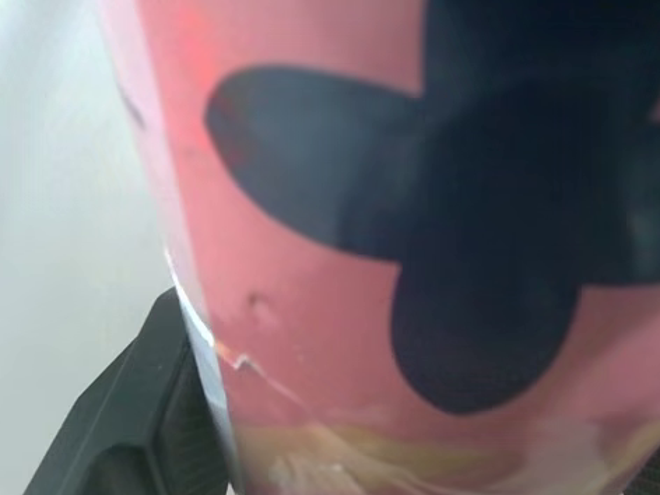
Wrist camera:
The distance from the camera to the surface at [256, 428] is 5.9 cm.
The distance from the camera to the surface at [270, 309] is 5.5 cm.
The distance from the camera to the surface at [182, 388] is 6.3 cm.
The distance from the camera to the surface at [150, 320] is 7.1 cm.
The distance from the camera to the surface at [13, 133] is 14.7 cm.
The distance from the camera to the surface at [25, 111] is 14.8 cm.
